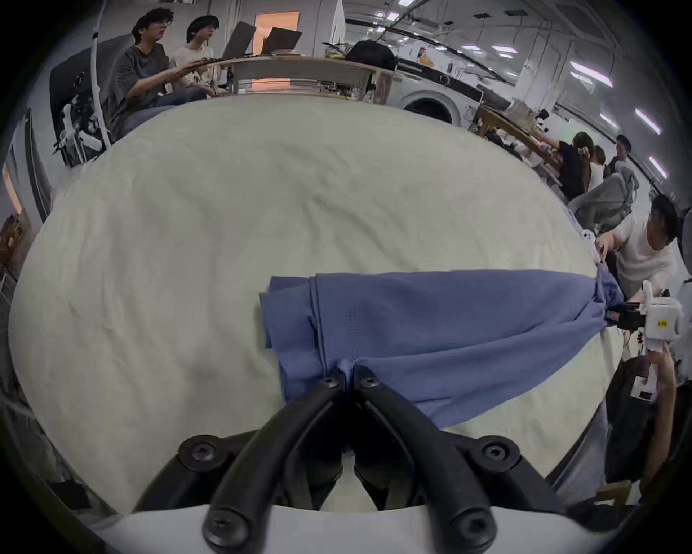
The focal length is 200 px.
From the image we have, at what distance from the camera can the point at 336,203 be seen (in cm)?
18.5

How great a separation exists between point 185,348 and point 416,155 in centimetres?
39.8

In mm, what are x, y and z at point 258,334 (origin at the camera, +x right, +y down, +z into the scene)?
(-55, 35, 117)

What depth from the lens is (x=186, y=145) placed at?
227 mm

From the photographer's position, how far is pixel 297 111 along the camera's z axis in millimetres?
371

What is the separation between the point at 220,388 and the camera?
0.316 ft

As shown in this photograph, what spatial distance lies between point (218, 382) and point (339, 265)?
0.114m

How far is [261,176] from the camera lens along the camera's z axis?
0.194m

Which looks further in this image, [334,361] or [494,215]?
[494,215]

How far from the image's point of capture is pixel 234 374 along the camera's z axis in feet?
0.336

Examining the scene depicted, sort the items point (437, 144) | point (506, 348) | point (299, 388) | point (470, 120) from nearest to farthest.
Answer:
point (299, 388), point (506, 348), point (437, 144), point (470, 120)

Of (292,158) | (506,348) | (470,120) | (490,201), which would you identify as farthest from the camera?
(470,120)

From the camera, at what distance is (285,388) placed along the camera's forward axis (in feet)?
0.336

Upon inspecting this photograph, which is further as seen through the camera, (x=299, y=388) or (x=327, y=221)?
(x=327, y=221)

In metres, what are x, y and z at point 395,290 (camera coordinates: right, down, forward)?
(0.030, 0.008, 0.125)

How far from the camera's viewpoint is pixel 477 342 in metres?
0.127

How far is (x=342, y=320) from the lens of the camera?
11.6cm

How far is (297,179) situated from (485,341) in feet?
0.754

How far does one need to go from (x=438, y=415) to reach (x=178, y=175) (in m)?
0.359

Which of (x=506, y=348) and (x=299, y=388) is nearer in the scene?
(x=299, y=388)

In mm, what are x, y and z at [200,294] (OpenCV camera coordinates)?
(-101, 12, 119)

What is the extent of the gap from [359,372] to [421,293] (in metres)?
0.064

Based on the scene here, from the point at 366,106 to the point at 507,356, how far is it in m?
0.772
